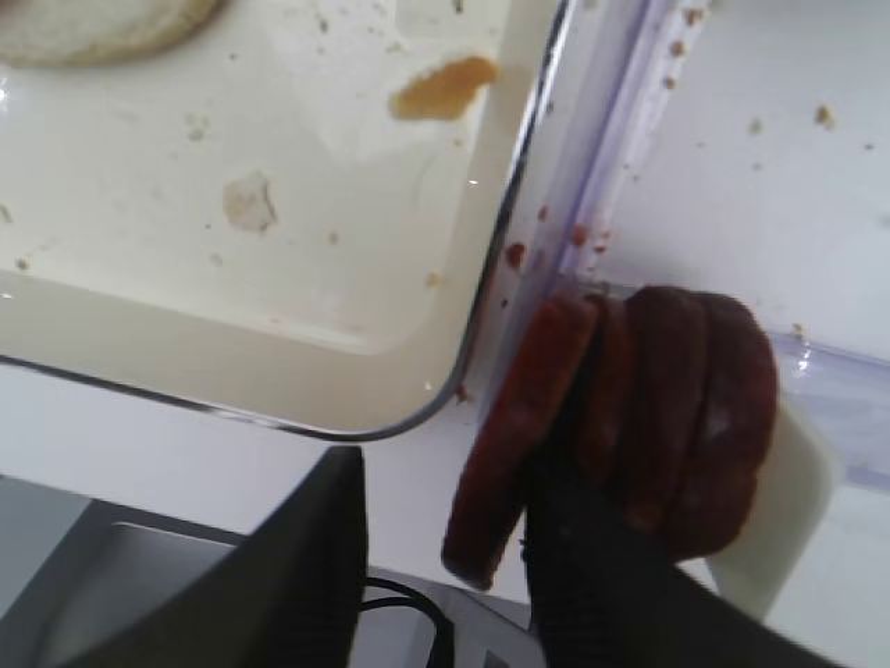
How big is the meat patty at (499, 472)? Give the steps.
Actual size: about 5.5 cm
Opposite edges: (458, 576), (570, 297)
Size in pixels = sqrt((570 - 458)^2 + (576 - 297)^2) = 301 px
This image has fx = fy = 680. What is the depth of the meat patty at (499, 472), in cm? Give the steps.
Distance from the camera = focal length * actual size / size in pixels = 680 * 5.5 / 301 = 12.4 cm
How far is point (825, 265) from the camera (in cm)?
15.7
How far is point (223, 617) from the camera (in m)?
0.070
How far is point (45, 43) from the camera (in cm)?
13.7
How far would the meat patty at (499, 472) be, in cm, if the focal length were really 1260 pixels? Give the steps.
Distance from the camera = focal length * actual size / size in pixels = 1260 * 5.5 / 301 = 23.0 cm
